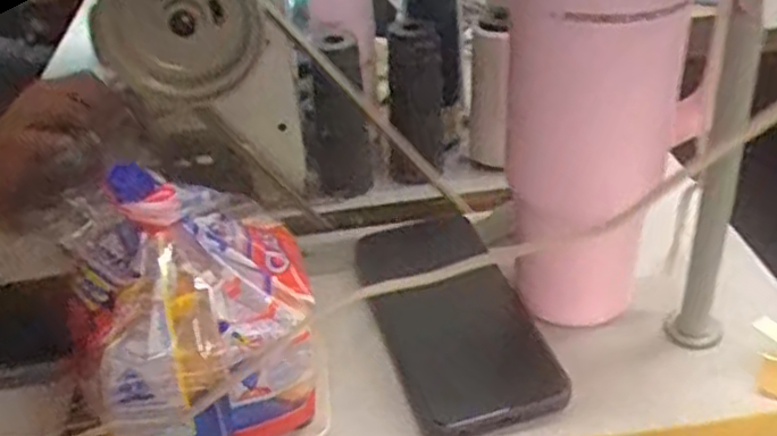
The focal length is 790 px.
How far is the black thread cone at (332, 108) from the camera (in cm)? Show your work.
Opposite edges: (322, 34), (345, 197)
True span ≈ 11.7 cm
Span in the image = √((345 - 322)² + (197 - 34)²) = 165 px
Depth = focal length · true span / span in the image = 790 · 11.7 / 165 = 56.0 cm
